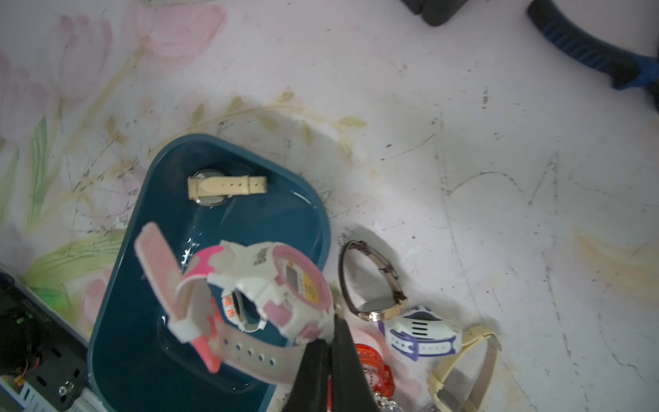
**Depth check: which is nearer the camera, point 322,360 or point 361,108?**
point 322,360

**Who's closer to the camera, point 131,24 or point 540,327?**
point 540,327

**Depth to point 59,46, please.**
about 28 centimeters

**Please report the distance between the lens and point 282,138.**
about 24 centimeters

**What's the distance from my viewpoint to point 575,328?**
about 21 centimeters

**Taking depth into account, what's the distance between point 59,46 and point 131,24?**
about 10 centimeters

